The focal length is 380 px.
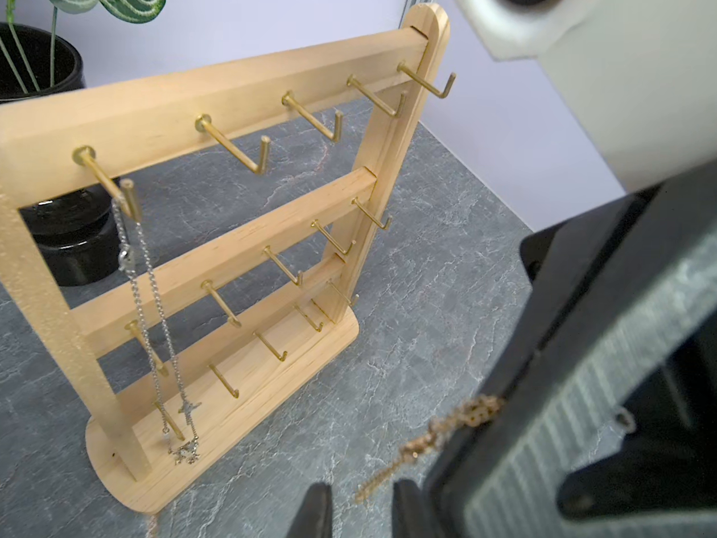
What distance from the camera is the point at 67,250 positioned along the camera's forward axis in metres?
0.33

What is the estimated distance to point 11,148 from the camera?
0.332 feet

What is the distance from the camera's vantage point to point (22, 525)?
0.26 m

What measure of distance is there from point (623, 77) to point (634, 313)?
0.05 metres

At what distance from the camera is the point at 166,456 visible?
29.3 cm

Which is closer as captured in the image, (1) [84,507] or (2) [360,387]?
(1) [84,507]

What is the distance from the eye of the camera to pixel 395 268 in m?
0.49

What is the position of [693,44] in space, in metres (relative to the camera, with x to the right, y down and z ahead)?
(0.061, -0.038, 0.072)

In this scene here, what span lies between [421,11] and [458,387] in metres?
0.33

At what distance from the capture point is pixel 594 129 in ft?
0.30

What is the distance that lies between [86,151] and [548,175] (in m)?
0.65

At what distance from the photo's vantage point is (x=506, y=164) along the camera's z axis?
67.0cm

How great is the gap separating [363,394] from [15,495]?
0.28 meters

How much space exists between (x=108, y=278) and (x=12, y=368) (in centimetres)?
10.4

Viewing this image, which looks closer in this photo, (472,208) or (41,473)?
(41,473)

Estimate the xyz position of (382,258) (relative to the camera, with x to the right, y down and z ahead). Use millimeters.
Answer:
(32, -12, 498)

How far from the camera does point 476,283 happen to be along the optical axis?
519 millimetres

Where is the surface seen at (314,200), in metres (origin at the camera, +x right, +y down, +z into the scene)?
(-0.028, -0.041, 0.252)

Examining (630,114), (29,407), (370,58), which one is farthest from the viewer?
(29,407)

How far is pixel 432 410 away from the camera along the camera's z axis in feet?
1.27

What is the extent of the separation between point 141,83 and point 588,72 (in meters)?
0.13

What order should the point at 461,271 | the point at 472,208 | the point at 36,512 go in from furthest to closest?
the point at 472,208, the point at 461,271, the point at 36,512

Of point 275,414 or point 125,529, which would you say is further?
point 275,414
